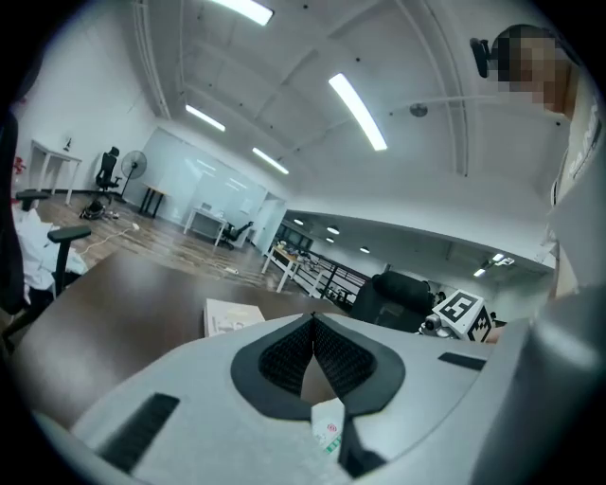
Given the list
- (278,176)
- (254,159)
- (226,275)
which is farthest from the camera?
(278,176)

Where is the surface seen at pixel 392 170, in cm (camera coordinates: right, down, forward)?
(193.1, -166.0, 277.5)

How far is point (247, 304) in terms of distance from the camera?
50.0cm

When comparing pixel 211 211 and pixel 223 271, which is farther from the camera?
pixel 211 211

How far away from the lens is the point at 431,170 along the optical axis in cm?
213.6

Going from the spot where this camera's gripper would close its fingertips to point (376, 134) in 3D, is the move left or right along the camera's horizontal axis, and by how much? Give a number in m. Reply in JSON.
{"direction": "right", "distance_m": 0.937}

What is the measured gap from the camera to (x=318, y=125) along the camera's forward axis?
9.364ft

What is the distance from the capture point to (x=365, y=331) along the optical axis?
72 millimetres

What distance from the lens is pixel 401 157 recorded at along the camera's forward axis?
8.198 feet

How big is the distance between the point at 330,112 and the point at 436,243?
4922 mm

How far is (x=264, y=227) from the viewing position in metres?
5.677

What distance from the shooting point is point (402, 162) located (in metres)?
2.601

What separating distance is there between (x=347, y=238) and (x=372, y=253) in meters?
0.982

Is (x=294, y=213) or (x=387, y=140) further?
(x=294, y=213)

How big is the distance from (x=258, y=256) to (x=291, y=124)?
13.619 ft

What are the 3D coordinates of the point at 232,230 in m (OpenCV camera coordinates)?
(-2.167, -0.356, 3.865)

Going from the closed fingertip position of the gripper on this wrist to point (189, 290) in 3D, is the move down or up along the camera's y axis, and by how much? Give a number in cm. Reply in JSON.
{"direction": "down", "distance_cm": 10.4}

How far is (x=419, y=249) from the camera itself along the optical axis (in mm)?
4112

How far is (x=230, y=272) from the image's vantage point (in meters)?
2.506

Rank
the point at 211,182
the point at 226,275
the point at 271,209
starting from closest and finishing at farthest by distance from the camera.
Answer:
the point at 226,275
the point at 211,182
the point at 271,209

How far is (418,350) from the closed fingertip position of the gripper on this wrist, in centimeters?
7.8

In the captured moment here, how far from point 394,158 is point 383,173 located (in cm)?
43.3

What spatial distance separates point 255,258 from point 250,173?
9.398 ft

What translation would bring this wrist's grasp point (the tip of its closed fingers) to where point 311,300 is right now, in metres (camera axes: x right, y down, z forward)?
(0.021, 0.312, 0.756)

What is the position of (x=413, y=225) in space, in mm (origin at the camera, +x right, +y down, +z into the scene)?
(1901, -307, 2229)

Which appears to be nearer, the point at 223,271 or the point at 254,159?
the point at 223,271

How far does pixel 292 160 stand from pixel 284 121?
55.17 inches
